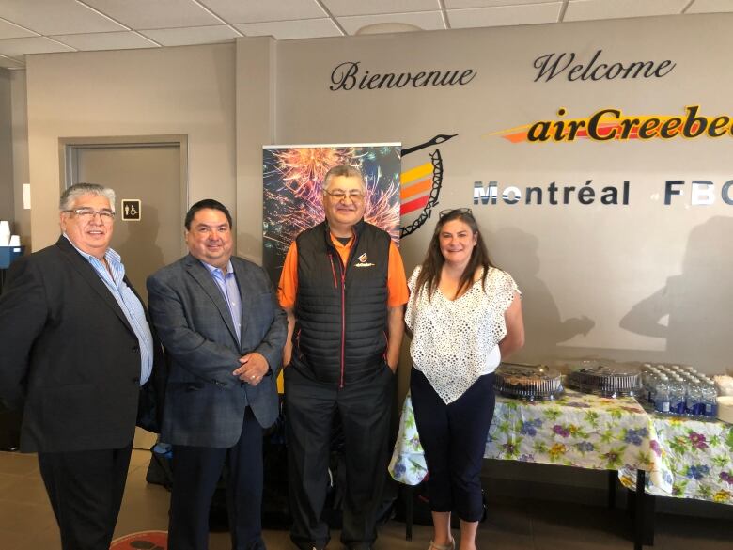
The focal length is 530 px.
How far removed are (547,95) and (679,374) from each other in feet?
5.49

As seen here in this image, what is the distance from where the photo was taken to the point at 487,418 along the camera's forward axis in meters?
2.21

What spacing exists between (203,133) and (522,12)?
2.10 meters

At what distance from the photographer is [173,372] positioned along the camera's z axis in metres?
2.05

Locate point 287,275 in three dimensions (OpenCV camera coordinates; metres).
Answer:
(-0.35, 0.00, 2.36)

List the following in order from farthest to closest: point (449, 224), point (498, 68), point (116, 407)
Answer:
point (498, 68)
point (449, 224)
point (116, 407)

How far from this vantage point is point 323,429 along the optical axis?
233 centimetres

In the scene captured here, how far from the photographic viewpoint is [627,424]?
7.79 ft

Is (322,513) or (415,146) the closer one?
(322,513)

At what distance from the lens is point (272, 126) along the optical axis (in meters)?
3.38

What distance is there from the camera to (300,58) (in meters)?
3.37

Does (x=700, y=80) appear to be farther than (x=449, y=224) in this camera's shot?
Yes

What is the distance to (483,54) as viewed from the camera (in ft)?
10.2

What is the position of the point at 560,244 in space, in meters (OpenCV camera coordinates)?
(1.13, -0.18, 3.10)

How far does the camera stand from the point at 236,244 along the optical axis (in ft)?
11.4

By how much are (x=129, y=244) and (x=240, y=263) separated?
78.3 inches

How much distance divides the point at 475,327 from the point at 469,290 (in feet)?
0.51

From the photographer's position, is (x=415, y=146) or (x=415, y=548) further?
(x=415, y=146)

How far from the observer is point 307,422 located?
91.1 inches

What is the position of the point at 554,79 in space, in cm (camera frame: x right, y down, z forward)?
(108, -112, 305)

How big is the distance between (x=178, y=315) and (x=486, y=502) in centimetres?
207

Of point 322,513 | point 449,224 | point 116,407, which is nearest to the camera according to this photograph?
point 116,407

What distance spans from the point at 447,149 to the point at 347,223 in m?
1.22
